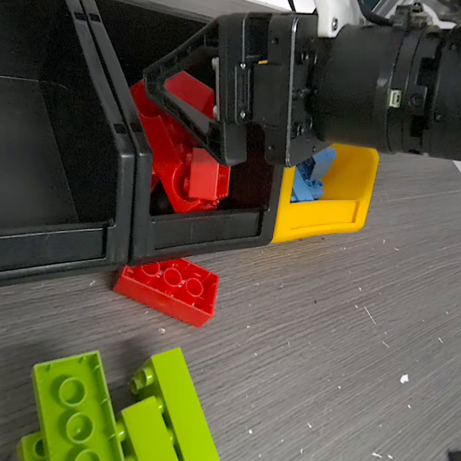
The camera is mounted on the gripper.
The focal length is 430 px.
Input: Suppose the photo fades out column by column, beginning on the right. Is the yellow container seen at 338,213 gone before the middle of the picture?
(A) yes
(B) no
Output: A
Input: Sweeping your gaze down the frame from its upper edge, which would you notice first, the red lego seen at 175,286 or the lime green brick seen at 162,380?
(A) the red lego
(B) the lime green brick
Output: A
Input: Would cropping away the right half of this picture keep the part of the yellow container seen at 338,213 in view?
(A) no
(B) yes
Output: A
